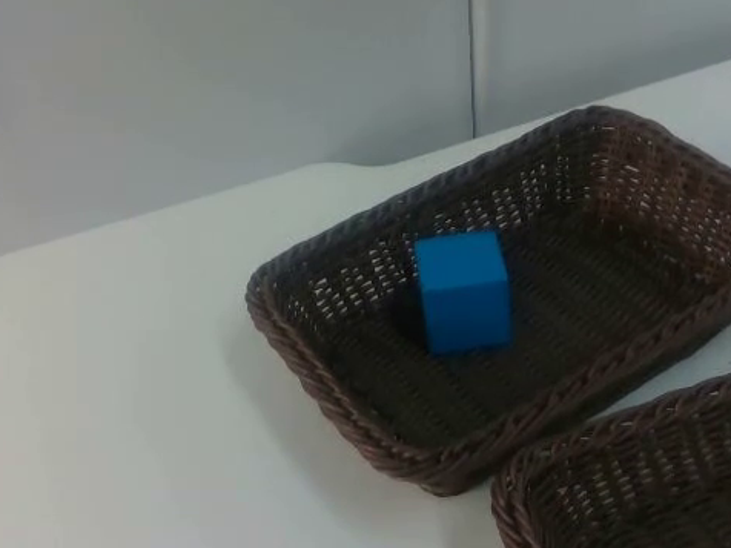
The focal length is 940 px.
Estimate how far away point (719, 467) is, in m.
0.485
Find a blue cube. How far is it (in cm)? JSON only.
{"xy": [463, 290], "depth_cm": 52.8}
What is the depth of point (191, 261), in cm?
67.1
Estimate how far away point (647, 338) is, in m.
0.488
